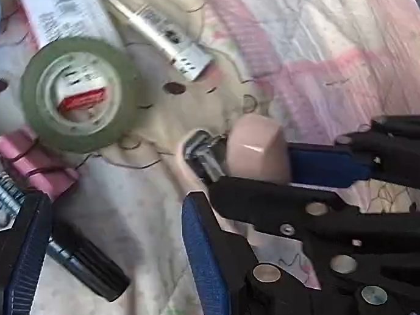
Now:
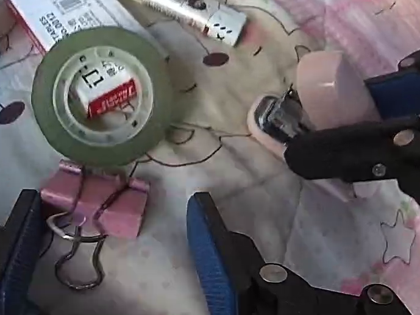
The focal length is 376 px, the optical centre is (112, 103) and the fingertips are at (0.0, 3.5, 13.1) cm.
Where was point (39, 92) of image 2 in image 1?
[28, 78]
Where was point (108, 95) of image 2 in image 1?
[80, 95]
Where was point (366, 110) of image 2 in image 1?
[283, 174]
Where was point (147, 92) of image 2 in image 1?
[114, 101]
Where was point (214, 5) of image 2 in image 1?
[186, 41]
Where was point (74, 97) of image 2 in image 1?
[53, 89]
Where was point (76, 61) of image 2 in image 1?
[64, 60]
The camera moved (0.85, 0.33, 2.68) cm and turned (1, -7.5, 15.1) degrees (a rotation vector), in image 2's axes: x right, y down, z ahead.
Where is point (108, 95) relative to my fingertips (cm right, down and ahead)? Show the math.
Match in image 1: (80, 95)
Lens distortion: small
With the camera's turn undone = (80, 95) rotated by (-1, 7.5, -15.1) degrees = (129, 104)
Parallax in x = 129 - 108 = 21 px
Pixels from centre = 129 - 112 = 17 px
Depth = (focal length * move right - pixels from centre * move ahead) / parallax = (376 * 0.85 - 17 * 2.68) / 21 = (319.6 - 45.56) / 21 = 274.04 / 21 = 13.0 cm
Right of the camera = (x - centre x) * depth / focal length = (108 - 112) * 13.0 / 376 = -0.1 cm
Down from the camera = (y - centre y) * depth / focal length = (95 - 103) * 13.0 / 376 = -0.3 cm
Offset = (right, down, depth) - fingertips = (-0.1, -0.3, 13.0) - (0.0, 3.5, 13.1) = (-0.1, -3.8, -0.1) cm
Is that point where the fingertips would close? no
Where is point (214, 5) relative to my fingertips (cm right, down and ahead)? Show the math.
Match in image 1: (186, 41)
Lens distortion: too large to triangulate
Estimated depth: about 16.1 cm
Right of the camera: about 4.6 cm
Down from the camera: about -4.4 cm
Offset = (right, down, depth) - fingertips = (4.6, -4.4, 16.1) - (0.0, 3.5, 13.1) = (4.6, -7.9, 3.0) cm
Is that point where the fingertips would close? no
